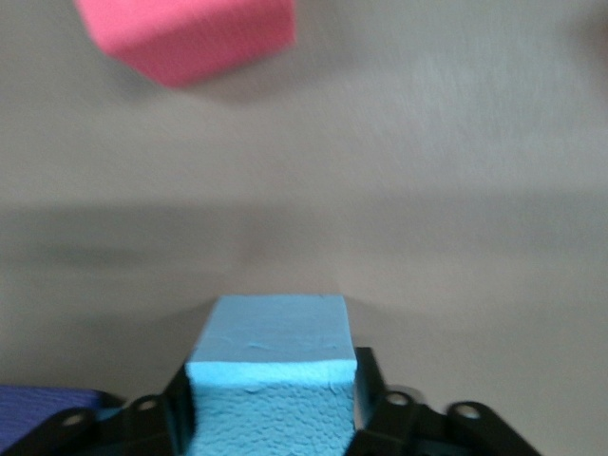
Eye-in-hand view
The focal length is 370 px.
sideways move needed to align with the red foam cube? Left: 3.0 cm.
How far apart are the jaw tips and the light blue block? 4.3 cm.
